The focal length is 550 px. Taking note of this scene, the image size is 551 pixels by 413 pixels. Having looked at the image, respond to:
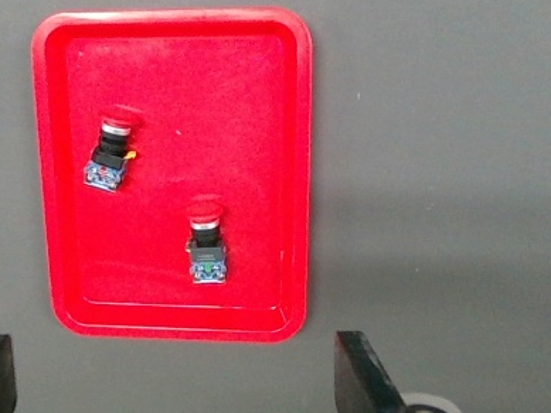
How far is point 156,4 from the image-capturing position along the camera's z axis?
50.6 centimetres

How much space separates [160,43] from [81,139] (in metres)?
0.129

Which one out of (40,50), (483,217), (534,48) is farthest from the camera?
(483,217)

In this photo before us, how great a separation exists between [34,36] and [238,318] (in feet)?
1.158

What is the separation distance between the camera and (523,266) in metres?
0.588

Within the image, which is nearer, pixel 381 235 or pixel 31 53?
pixel 31 53

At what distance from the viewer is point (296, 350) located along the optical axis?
612 mm

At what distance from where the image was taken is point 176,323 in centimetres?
58.6

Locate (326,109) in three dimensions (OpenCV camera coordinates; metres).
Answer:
(0.048, -0.095, 0.539)

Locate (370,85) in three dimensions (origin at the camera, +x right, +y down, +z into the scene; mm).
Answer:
(90, -117, 533)

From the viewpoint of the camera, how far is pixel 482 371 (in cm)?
62.1

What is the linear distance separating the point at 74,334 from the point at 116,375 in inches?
2.65

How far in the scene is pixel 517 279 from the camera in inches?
23.29

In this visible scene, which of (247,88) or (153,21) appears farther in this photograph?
(247,88)

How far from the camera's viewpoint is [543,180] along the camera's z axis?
0.562 m

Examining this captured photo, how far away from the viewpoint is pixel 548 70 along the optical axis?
53.2cm

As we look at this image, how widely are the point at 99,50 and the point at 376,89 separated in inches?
10.73
